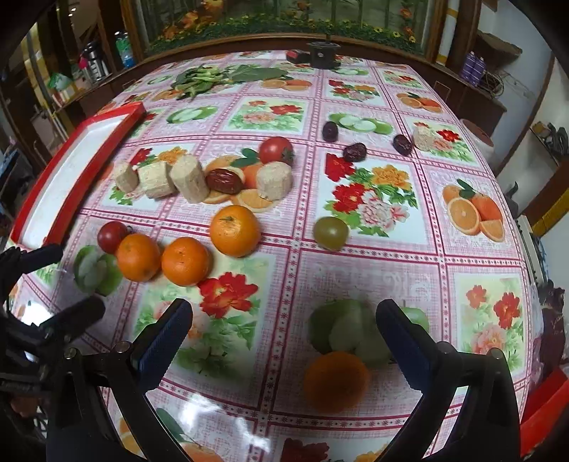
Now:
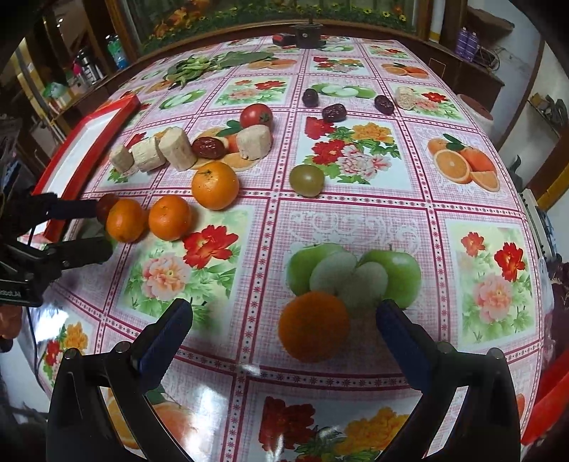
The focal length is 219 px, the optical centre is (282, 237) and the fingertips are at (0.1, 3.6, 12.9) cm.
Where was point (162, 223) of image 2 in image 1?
[180, 271]
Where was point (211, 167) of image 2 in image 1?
[232, 213]
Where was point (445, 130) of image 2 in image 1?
[458, 174]
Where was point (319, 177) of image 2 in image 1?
[344, 231]
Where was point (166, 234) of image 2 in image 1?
[183, 281]
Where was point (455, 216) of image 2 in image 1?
[463, 270]
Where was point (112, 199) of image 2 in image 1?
[119, 229]
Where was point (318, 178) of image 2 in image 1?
[343, 233]
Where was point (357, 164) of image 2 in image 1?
[377, 213]
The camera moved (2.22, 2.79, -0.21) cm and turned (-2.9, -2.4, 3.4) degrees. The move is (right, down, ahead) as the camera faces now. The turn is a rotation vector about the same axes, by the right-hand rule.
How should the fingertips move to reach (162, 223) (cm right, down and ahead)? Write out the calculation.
Match in image 1: (180, 271)
Lens distortion: too large to triangulate
Depth ≈ 13.3 cm
Right of the camera ≈ -8.1 cm
Down from the camera ≈ -0.9 cm
Offset = (right, down, depth) - fingertips = (-8.1, -0.9, 13.3) - (0.1, 3.6, 12.9) = (-8.2, -4.5, 0.4) cm
Would closing now pinch that exact spot? no
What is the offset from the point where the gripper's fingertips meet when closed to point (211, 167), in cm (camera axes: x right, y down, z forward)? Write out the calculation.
Match in image 1: (232, 213)
Lens distortion: too large to triangulate
Depth ≈ 14.1 cm
Right of the camera ≈ -5.0 cm
Down from the camera ≈ -4.9 cm
Offset = (right, down, depth) - fingertips = (-5.0, -4.9, 14.1) - (0.1, 3.6, 12.9) = (-5.1, -8.5, 1.2) cm
Would closing now pinch that exact spot? no
